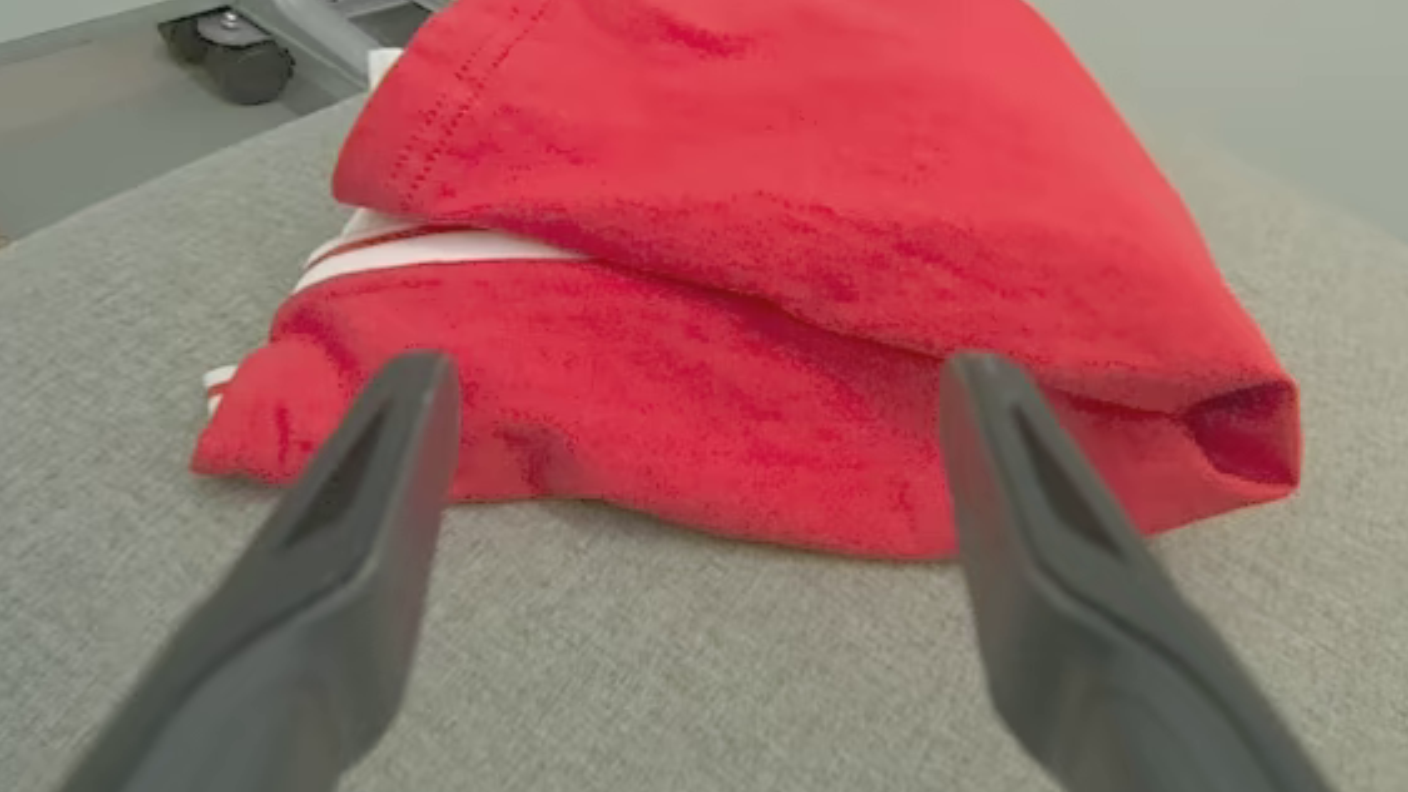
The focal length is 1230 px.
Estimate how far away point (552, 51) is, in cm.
26.8
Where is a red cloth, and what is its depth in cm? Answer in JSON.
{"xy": [742, 101], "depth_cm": 27.1}
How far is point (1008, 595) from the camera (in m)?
0.086
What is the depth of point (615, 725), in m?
0.216
